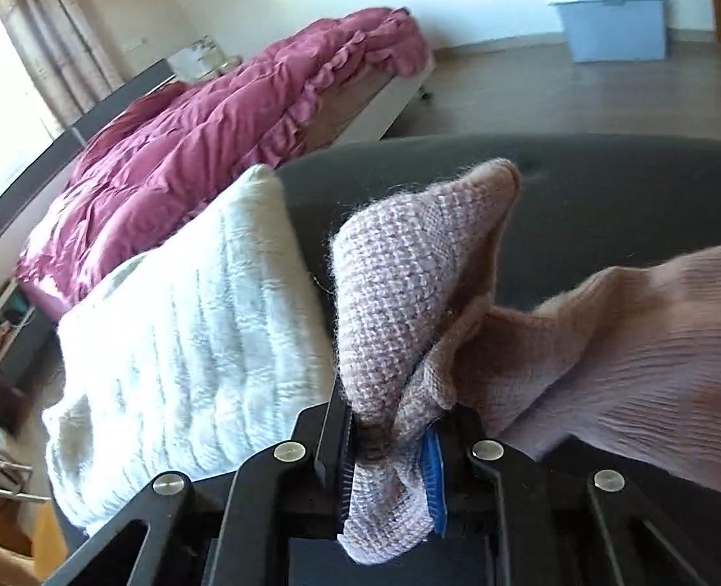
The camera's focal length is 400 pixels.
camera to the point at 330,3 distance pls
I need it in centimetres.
213.0
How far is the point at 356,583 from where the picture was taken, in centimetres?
14.9
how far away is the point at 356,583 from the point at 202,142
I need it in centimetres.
92.7
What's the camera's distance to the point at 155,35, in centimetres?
233.3
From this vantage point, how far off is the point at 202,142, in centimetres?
84.9
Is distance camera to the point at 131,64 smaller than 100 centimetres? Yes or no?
no
